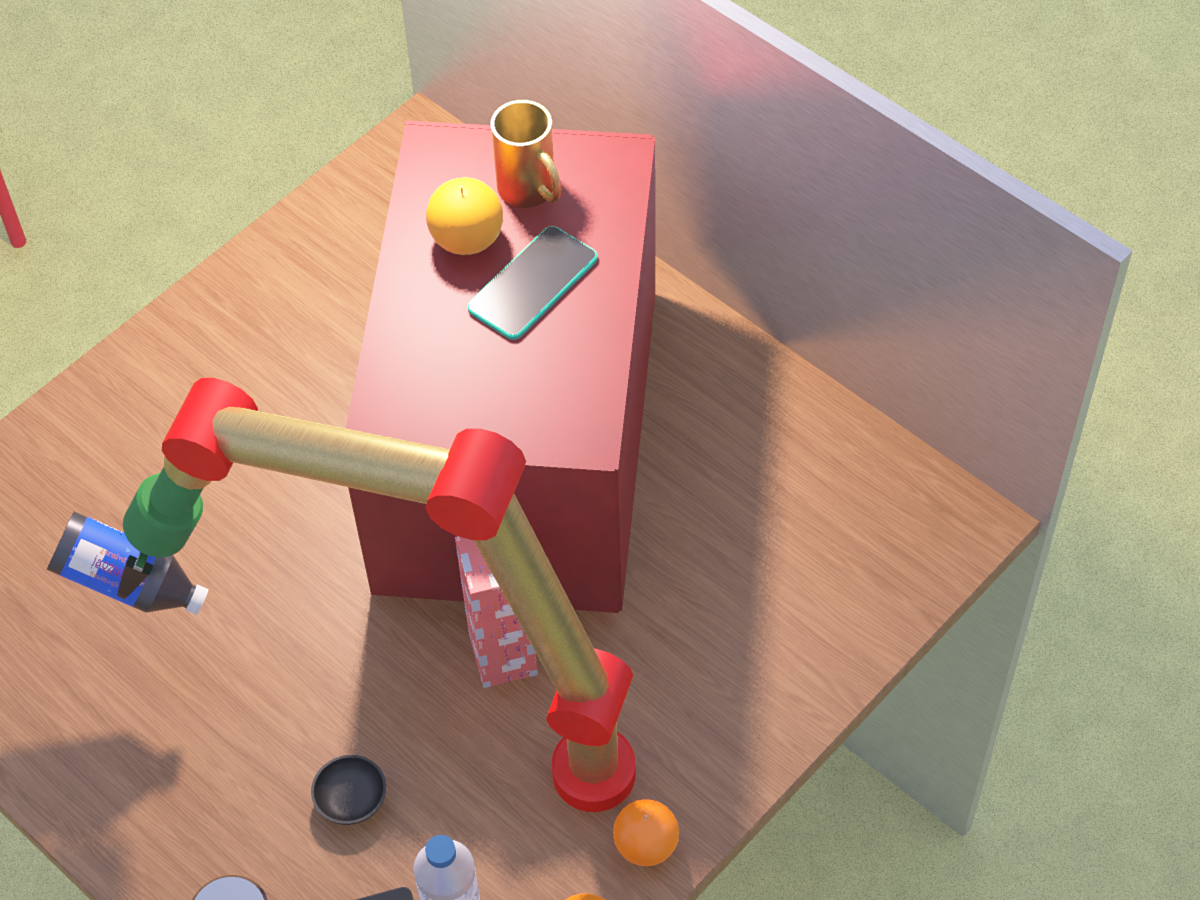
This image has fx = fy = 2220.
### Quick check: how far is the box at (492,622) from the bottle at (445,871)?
Approximately 0.9ft.

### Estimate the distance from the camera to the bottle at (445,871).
Approximately 7.3ft.

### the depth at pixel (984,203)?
Approximately 7.4ft.

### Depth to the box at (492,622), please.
Approximately 7.7ft.

